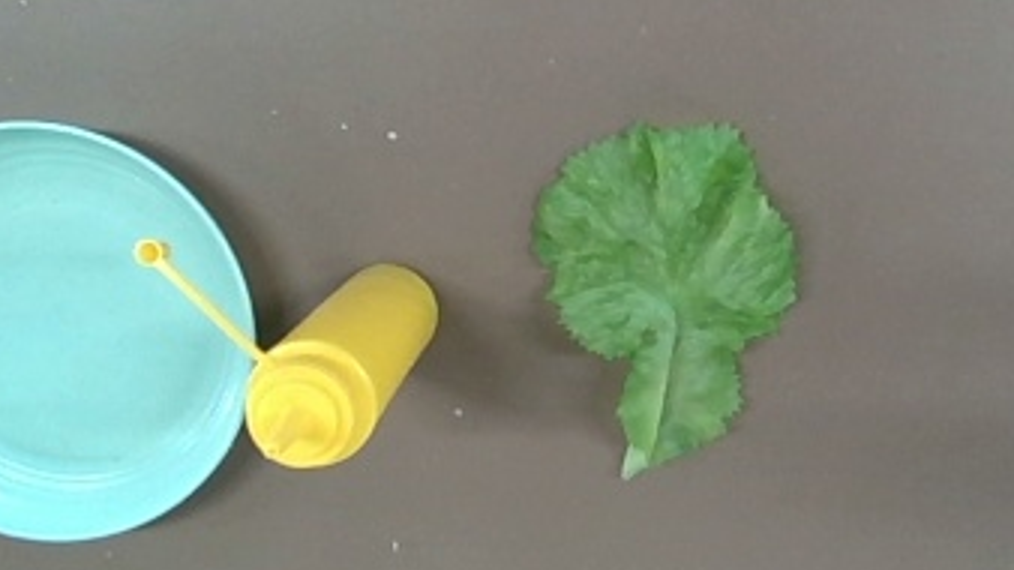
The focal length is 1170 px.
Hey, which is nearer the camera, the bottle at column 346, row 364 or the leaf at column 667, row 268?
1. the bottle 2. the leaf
1.
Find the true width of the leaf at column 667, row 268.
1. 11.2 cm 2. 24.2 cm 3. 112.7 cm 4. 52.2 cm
1.
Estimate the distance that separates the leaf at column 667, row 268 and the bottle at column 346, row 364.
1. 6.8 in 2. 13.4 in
1.
